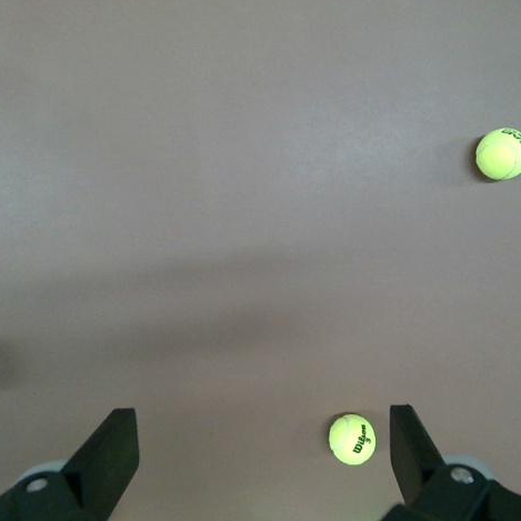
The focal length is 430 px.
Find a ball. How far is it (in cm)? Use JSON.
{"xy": [503, 153], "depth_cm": 54.1}
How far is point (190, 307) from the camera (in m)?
0.642
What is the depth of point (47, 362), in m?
0.661
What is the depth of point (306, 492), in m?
0.684
